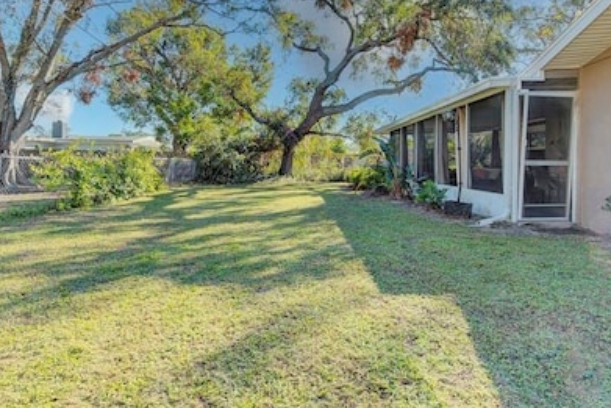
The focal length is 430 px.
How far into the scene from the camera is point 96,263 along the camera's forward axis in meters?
4.85

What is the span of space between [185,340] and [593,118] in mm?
6704

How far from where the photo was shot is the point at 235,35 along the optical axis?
54.3 feet

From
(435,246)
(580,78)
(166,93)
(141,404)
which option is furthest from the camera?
(166,93)

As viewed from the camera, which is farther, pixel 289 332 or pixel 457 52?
pixel 457 52

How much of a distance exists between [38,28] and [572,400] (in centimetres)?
1639

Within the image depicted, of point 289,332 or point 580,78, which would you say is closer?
point 289,332

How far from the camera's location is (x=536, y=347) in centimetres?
277

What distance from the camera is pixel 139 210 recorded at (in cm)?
917

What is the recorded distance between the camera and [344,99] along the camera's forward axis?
66.2 ft

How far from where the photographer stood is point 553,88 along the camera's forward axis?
22.7 feet

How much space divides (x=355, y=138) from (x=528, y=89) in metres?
15.7

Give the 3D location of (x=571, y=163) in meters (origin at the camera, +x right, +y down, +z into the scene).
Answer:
(4.35, -0.68, 6.97)

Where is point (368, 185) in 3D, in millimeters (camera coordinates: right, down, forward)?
(2199, -694, 15012)

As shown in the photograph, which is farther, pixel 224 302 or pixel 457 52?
pixel 457 52

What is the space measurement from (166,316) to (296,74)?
19045 millimetres

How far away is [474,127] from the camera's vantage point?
27.6 feet

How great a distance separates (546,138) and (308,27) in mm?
14106

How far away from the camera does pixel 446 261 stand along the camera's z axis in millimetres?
4790

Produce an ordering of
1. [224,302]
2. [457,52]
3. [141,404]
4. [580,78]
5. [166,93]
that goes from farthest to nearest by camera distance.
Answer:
[166,93], [457,52], [580,78], [224,302], [141,404]

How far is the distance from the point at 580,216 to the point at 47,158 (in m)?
10.0

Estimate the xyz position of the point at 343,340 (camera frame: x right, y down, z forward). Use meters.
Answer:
(0.25, 0.88, 2.89)

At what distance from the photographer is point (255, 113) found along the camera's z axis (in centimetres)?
2016
